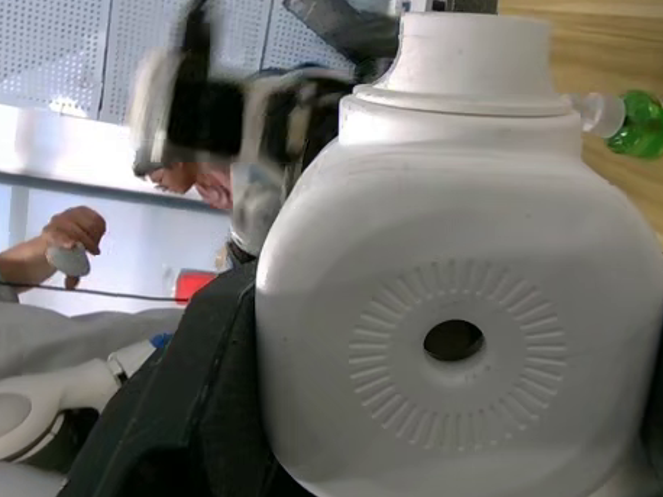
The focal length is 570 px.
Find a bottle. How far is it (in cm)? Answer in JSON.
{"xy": [637, 122], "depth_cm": 36.3}
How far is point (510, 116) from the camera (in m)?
0.074
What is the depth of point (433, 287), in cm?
7.3
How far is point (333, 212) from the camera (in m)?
0.071
